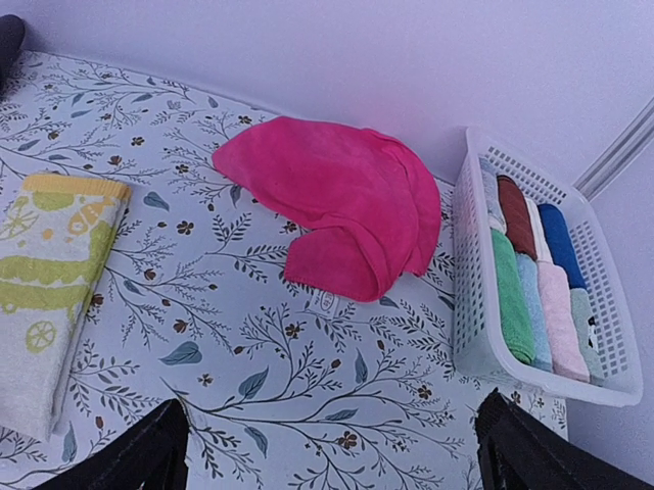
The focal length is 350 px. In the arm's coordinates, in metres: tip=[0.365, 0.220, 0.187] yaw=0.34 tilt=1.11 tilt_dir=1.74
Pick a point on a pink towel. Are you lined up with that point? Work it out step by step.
Pink towel: pixel (351, 184)
Going straight down, the gripper lands at: (258, 448)
Gap right in the picture: about 0.072 m
Gap up in the picture: about 0.258 m
Picture right, in the arm's axes = (cos(yaw), sin(yaw)) = (cos(0.34), sin(0.34)) = (0.943, 0.333)
Picture up, in the arm's axes = (-sin(yaw), cos(yaw)) = (-0.333, 0.943)
Move = gap right * picture right + gap up * picture up = 0.072 * (0.943, 0.333) + 0.258 * (-0.333, 0.943) = (-0.018, 0.267) m
New position = tip + move = (0.365, 0.220) + (-0.018, 0.267) = (0.347, 0.487) m
Distance to move = sqrt((-0.018)^2 + 0.267^2) = 0.268 m
Lined up (within 0.02 m)? 0.268 >= 0.02, so no
